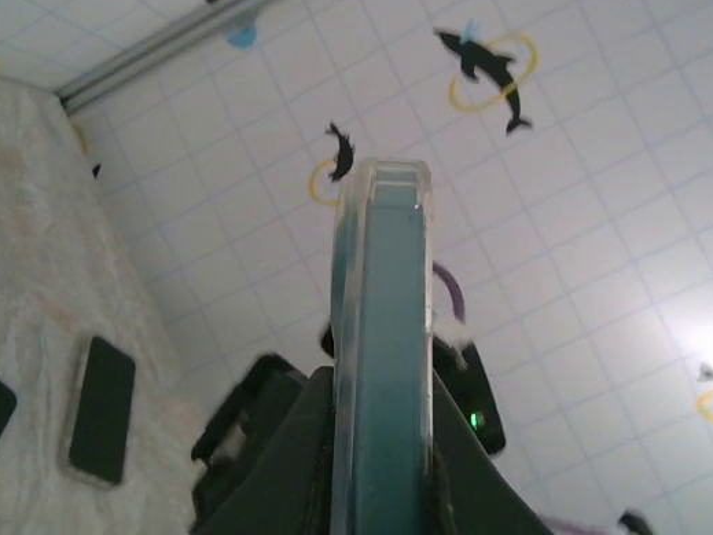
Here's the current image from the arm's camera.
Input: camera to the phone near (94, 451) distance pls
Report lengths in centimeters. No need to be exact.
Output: 50 centimeters
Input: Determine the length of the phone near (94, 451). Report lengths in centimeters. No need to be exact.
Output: 15 centimeters
